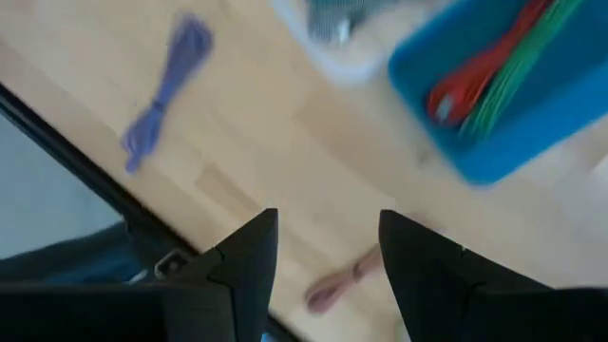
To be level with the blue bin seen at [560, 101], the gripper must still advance 17.2cm.
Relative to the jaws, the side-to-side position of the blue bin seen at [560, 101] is 21.2cm to the right.
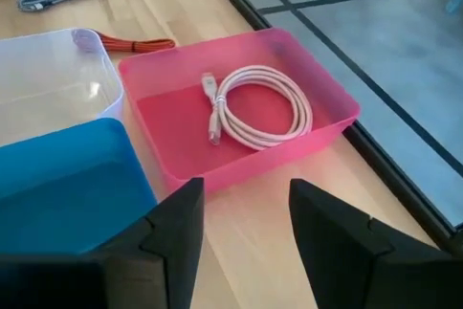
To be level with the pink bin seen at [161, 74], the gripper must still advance 32.7cm.
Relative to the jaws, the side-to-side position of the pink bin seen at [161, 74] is 9.2cm to the left.
